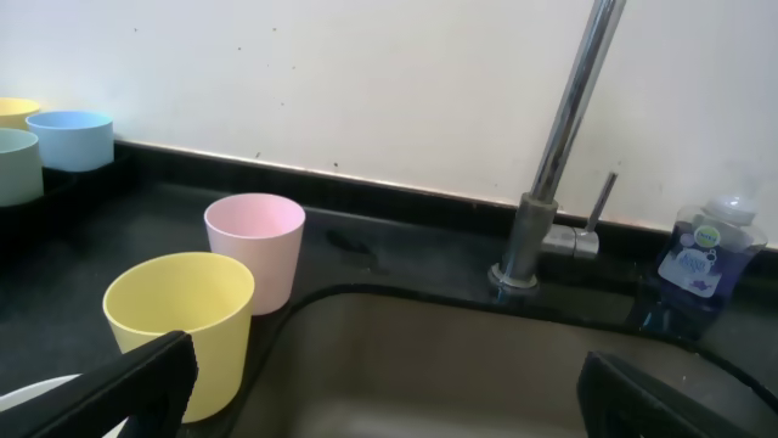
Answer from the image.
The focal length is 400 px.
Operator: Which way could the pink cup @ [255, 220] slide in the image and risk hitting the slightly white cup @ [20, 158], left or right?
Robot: left
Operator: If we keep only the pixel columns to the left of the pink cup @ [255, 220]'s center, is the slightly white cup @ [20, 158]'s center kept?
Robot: yes
